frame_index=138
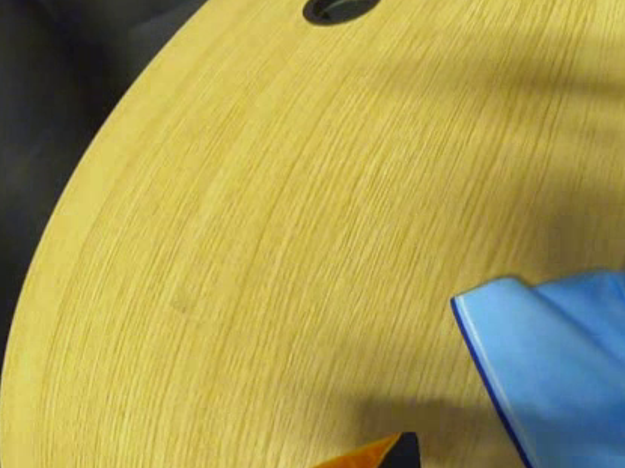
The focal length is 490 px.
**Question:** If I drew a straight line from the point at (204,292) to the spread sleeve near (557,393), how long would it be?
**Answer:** 0.15 m

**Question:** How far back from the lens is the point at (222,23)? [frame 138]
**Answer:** 0.31 m

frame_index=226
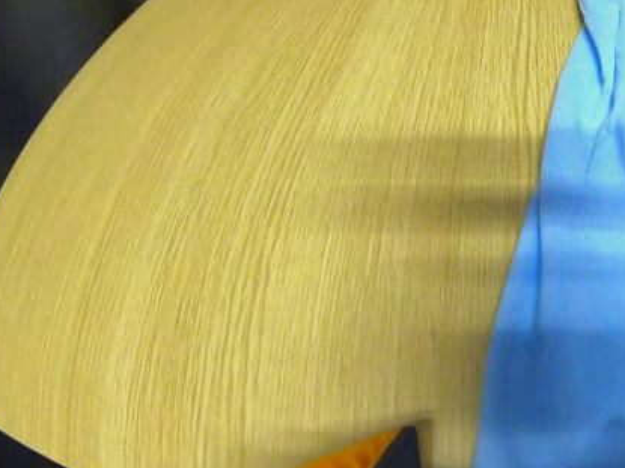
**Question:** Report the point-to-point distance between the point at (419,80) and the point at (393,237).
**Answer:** 0.12 m

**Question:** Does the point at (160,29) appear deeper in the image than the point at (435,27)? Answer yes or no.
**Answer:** yes

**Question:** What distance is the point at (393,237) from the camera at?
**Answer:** 0.21 m

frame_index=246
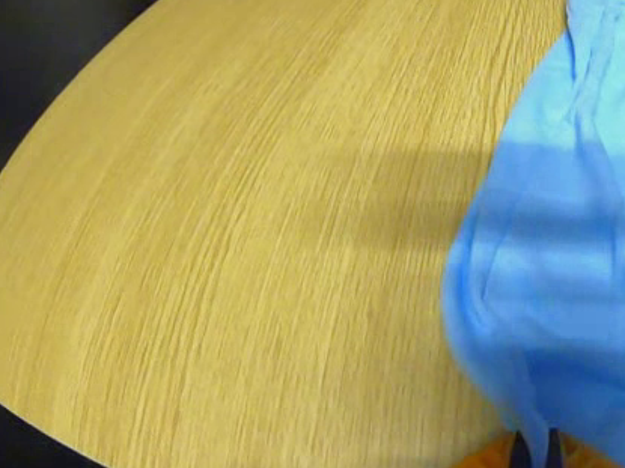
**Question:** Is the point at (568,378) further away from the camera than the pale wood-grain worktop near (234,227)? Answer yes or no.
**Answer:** no

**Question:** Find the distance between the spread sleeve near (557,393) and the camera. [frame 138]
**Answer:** 0.14 m

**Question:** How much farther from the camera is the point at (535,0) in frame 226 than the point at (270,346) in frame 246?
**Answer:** 0.08 m

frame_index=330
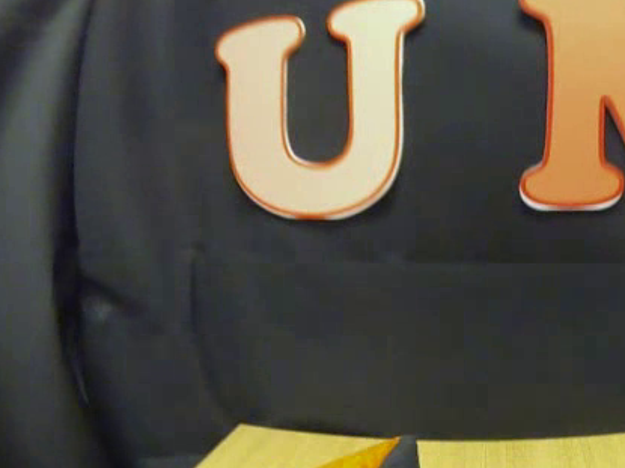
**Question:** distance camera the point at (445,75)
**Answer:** 0.53 m

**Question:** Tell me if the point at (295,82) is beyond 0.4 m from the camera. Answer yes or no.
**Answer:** yes

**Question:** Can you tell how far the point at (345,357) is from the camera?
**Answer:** 0.67 m

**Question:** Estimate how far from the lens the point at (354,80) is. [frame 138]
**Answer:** 0.23 m

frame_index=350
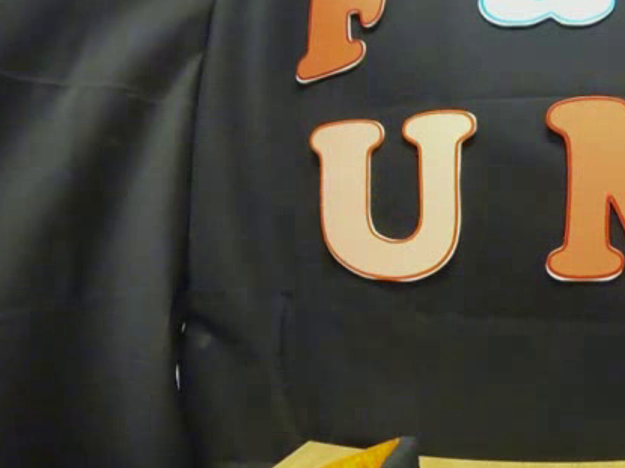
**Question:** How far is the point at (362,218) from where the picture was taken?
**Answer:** 0.85 m

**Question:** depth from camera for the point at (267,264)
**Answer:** 0.96 m

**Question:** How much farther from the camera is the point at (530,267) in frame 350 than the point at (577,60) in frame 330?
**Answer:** 0.24 m

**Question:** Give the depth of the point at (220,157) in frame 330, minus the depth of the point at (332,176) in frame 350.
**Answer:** -0.18 m

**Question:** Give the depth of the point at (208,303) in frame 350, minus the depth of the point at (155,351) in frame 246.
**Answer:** 0.76 m

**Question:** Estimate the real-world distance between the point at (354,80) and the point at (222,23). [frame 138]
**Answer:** 0.14 m

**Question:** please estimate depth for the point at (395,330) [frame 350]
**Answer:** 0.82 m

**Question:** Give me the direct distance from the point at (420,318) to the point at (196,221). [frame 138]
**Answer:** 0.12 m

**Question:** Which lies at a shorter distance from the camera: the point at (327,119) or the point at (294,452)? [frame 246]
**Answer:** the point at (294,452)

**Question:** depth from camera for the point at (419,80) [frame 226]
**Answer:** 0.26 m

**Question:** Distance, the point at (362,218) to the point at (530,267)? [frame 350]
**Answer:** 0.31 m

